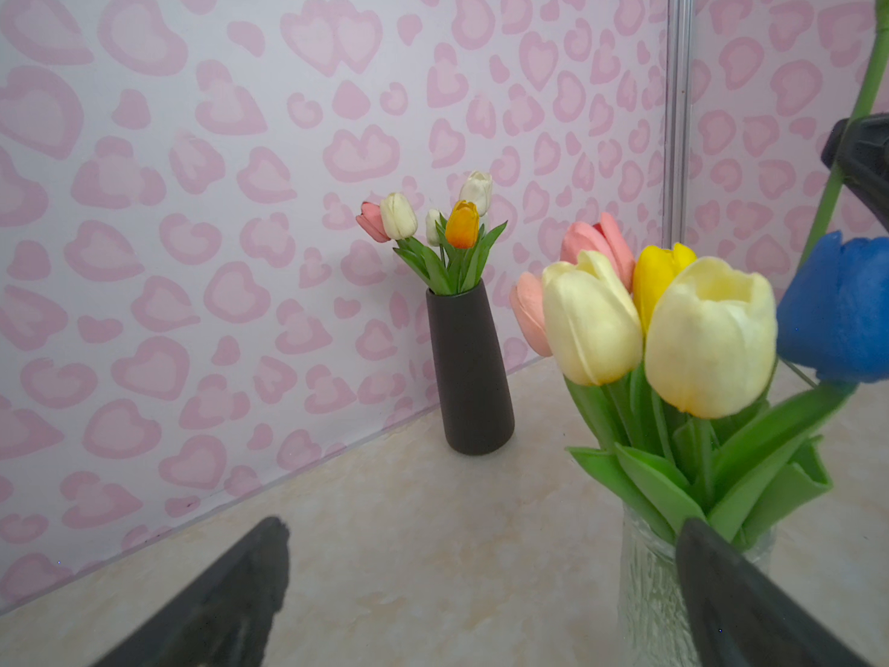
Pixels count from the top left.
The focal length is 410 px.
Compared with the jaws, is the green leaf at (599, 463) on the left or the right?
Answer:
right
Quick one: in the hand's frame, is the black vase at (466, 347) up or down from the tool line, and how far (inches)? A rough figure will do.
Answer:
down by 7 inches
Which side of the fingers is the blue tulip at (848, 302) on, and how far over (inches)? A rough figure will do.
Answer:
right by 4 inches
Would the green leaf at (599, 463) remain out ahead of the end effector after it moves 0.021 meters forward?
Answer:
yep
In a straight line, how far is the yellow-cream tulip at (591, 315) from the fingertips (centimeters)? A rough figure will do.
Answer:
7 centimeters
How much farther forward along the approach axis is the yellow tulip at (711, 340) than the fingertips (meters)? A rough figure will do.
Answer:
0.03 meters
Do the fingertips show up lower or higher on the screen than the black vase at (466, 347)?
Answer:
lower
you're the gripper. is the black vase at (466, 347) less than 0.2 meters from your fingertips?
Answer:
nope
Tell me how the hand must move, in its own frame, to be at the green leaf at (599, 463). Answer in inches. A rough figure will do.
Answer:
right by 2 inches, then down by 1 inch, then forward by 2 inches
